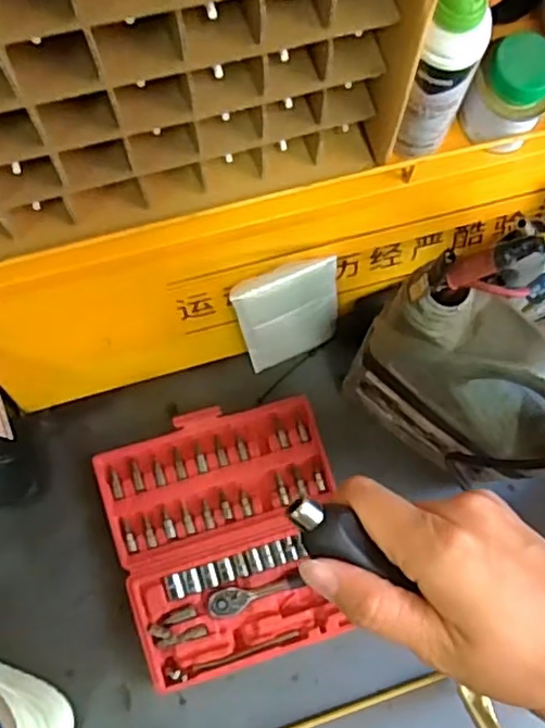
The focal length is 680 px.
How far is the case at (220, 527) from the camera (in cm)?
73.0
